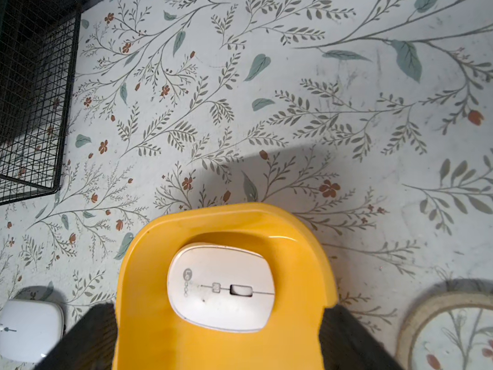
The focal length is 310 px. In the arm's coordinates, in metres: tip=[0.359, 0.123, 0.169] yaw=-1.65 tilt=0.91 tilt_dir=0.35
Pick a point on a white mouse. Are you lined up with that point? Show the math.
White mouse: pixel (220, 280)
Going straight down, the gripper lands at: (322, 288)
Offset right in the image ≈ -0.072 m
Offset up in the image ≈ 0.004 m
Image right, in the arm's axes = (cos(yaw), sin(yaw)) = (cos(-1.65), sin(-1.65)) = (-0.079, -0.997)
Image up, in the arm's axes = (-sin(yaw), cos(yaw)) = (0.997, -0.079)
Move = offset right × image right + offset up × image up = -0.072 × (-0.079, -0.997) + 0.004 × (0.997, -0.079) = (0.010, 0.071) m
New position = tip + move = (0.359, 0.123) + (0.010, 0.071) = (0.369, 0.194) m
Distance to move = √(0.010² + 0.071²) = 0.072 m
Lined up (within 0.02 m)? 0.072 ≥ 0.02, so no
